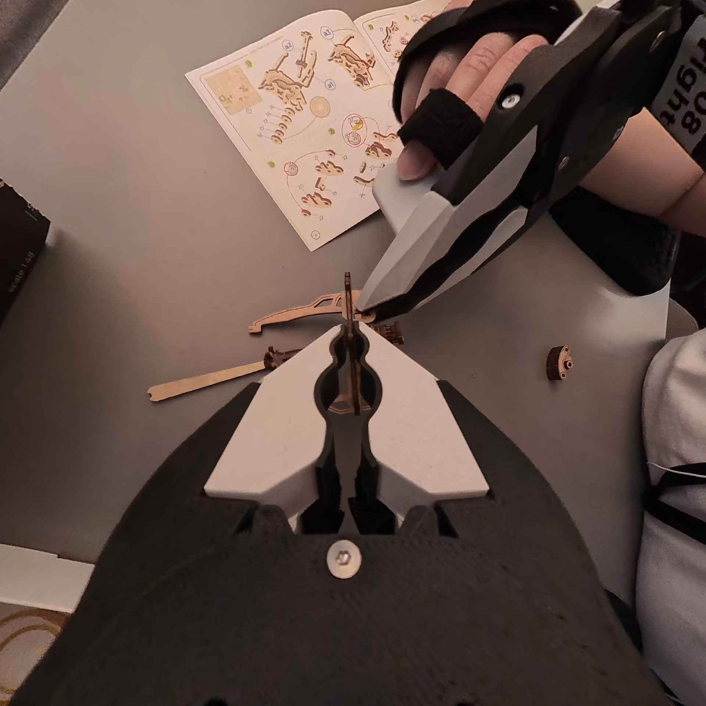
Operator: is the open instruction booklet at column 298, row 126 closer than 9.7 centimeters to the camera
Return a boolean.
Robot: false
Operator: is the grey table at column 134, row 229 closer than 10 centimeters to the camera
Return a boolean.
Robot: false
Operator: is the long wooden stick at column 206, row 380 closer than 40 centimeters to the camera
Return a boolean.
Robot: true
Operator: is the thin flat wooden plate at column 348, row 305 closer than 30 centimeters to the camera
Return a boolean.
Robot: true
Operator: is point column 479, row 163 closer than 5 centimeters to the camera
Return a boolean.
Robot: false
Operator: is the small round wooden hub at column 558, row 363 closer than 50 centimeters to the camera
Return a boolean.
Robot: true
